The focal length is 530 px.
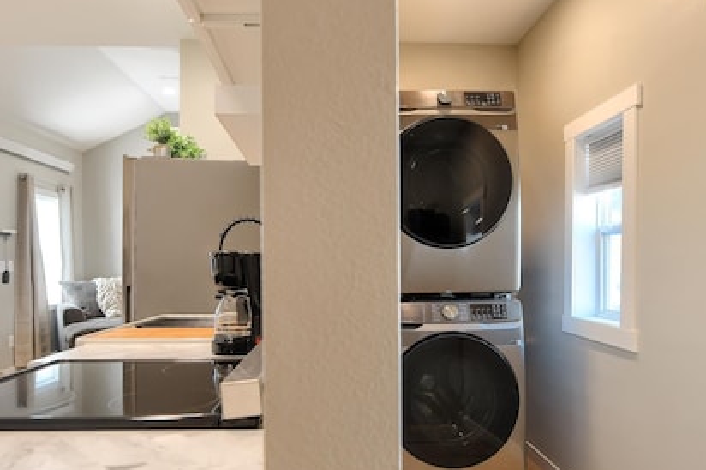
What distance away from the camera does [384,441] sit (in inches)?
19.7

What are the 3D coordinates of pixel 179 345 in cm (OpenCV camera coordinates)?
(-52, 33, 157)

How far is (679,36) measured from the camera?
1.94 meters

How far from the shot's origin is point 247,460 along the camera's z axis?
62cm

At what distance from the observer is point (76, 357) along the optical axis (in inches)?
54.4

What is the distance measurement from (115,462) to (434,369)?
6.58 ft

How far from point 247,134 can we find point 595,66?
5.57ft

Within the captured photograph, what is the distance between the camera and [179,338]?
1696 mm

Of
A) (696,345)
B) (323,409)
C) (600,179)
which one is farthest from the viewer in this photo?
(600,179)

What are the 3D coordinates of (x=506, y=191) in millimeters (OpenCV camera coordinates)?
(726, -202, 2570)

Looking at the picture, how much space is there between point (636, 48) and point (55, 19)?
3135mm

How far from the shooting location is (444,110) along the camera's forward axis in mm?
2602

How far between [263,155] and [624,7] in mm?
2312

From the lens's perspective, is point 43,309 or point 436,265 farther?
point 43,309

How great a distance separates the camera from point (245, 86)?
61.8 inches

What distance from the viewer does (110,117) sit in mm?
6756

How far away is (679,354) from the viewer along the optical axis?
188 cm

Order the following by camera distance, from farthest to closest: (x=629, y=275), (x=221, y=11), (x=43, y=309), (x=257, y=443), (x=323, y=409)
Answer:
(x=43, y=309), (x=629, y=275), (x=221, y=11), (x=257, y=443), (x=323, y=409)

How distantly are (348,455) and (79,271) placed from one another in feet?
24.2

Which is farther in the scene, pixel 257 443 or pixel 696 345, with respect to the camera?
pixel 696 345

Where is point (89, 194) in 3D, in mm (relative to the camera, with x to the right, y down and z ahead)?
(-3566, -532, 7212)

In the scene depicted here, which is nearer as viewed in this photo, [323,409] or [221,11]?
[323,409]

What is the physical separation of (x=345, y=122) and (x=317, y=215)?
0.09 m
